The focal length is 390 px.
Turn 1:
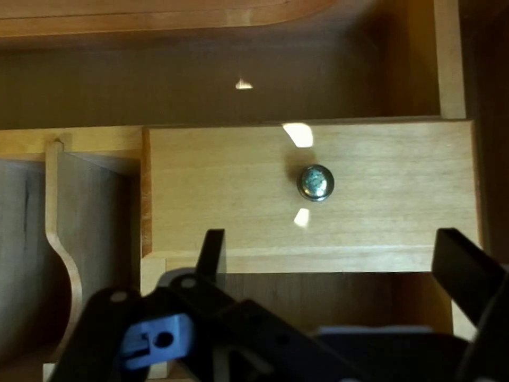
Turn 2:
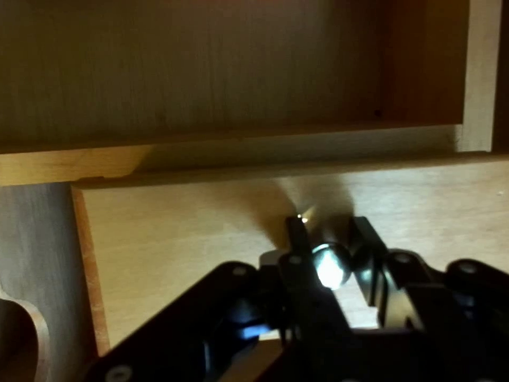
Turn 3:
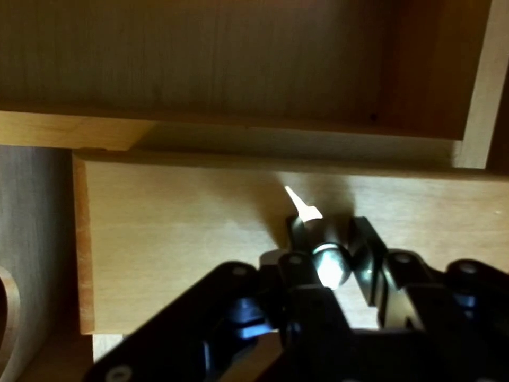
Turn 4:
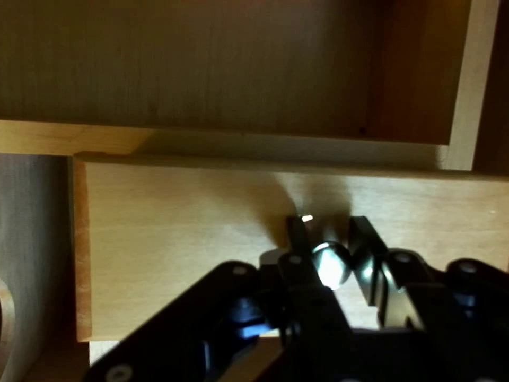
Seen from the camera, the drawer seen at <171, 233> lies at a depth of 168 mm.
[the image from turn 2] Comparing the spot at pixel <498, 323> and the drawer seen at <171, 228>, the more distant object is the drawer seen at <171, 228>.
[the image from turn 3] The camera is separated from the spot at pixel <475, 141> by 222 mm.
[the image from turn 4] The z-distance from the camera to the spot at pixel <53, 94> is 346 mm.
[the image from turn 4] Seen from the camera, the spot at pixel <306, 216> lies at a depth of 172 mm.
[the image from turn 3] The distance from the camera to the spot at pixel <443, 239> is 178 mm.
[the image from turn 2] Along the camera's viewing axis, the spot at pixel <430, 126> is 226 mm out.
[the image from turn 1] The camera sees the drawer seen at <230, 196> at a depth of 255 mm.
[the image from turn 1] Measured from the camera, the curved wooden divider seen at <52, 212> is 271 mm away.
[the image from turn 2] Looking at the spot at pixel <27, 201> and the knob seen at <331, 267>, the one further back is the spot at pixel <27, 201>.
